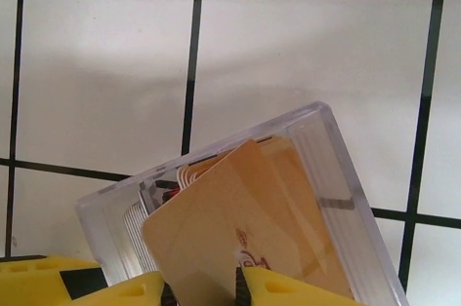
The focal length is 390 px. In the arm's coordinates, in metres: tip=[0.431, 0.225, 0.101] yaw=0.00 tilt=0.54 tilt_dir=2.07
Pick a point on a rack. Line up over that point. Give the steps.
Rack: at (334, 163)
Spot straight below the gripper: (205, 289)
Offset right in the picture ≈ 0.034 m
Offset up in the picture ≈ 0.027 m
Picture right, in the arm's axes = (cos(yaw), sin(yaw)) = (cos(0.00), sin(0.00)) = (1.000, 0.000)
Picture up, in the arm's axes = (-sin(yaw), cos(yaw)) = (0.000, 1.000)
Move = offset right * picture right + offset up * picture up = 0.034 * (1.000, 0.000) + 0.027 * (0.000, 1.000) = (0.034, 0.027) m
Target = tip + move = (0.431, 0.225) + (0.034, 0.027) = (0.465, 0.252) m
Length of the move = sqrt(0.034^2 + 0.027^2) = 0.043 m
Lined up before the move (within 0.02 m)? 0.043 >= 0.02, so no
